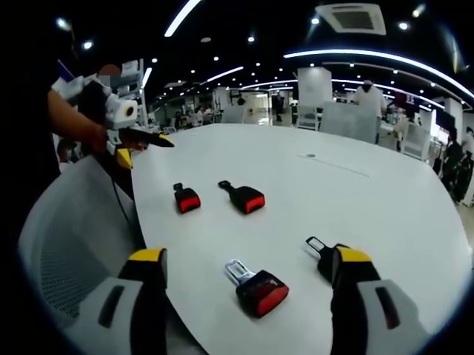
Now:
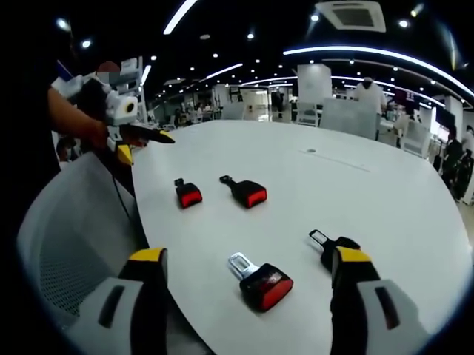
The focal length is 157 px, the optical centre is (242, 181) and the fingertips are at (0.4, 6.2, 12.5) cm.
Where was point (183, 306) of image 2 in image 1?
[181, 310]
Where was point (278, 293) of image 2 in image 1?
[273, 299]
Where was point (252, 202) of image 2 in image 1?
[251, 208]
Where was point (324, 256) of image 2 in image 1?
[320, 263]
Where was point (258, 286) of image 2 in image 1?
[254, 292]
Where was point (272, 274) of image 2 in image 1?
[268, 280]
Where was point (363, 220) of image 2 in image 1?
[361, 226]
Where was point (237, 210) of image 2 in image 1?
[235, 216]
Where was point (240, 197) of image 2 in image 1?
[238, 202]
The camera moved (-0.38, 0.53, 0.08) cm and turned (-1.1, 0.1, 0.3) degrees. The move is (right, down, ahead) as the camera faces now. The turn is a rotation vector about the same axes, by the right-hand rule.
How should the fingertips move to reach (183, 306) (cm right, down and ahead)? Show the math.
In image 1: (181, 310)
Lens distortion: too large to triangulate
Depth ≈ 13.8 cm
Right of the camera ≈ -7.4 cm
Down from the camera ≈ 15.6 cm
Offset = (right, down, depth) − fingertips = (-7.4, 15.6, 13.8) − (0.4, 6.2, 12.5) = (-7.8, 9.4, 1.3) cm
If I closed now, would that point be between the fingertips? no
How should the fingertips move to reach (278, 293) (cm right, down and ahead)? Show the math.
In image 1: (273, 299)
Lens distortion: too large to triangulate
Depth ≈ 13.7 cm
Right of the camera ≈ 3.9 cm
Down from the camera ≈ 12.3 cm
Offset = (right, down, depth) − fingertips = (3.9, 12.3, 13.7) − (0.4, 6.2, 12.5) = (3.5, 6.1, 1.2) cm
If I closed now, would that point be between the fingertips? no
